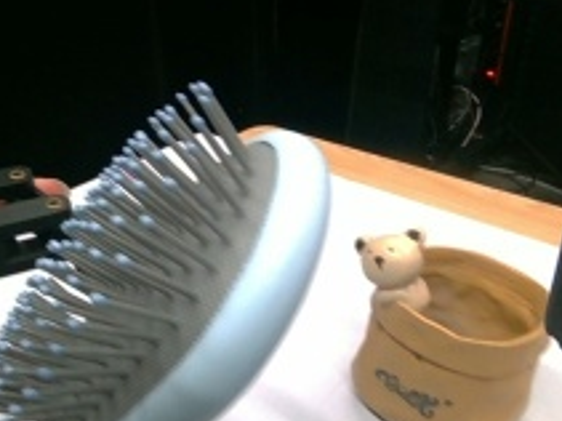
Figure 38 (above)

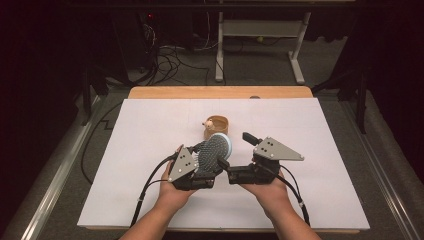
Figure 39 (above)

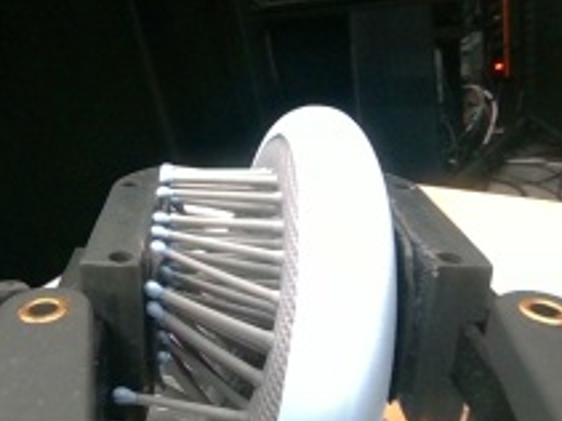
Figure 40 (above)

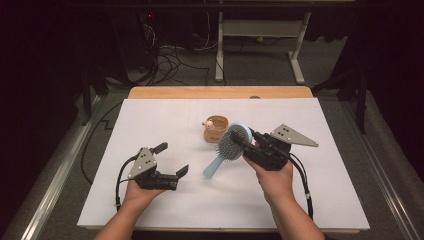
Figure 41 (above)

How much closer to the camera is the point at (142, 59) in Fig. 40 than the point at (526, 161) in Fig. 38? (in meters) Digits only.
0.60

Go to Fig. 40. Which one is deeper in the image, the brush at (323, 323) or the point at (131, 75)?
point at (131, 75)

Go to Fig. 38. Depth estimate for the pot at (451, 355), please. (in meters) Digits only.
0.26

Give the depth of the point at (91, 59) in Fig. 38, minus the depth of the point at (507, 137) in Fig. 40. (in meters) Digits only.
-0.69

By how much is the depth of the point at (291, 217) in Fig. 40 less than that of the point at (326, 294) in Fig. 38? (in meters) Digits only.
0.31

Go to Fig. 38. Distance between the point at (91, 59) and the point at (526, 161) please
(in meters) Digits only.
1.39

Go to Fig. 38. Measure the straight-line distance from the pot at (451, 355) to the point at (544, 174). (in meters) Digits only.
1.76

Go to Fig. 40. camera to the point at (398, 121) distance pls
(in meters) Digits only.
1.56

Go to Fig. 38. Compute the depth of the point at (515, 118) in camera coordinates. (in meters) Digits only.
1.95

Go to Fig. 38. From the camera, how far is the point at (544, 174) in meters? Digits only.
1.85

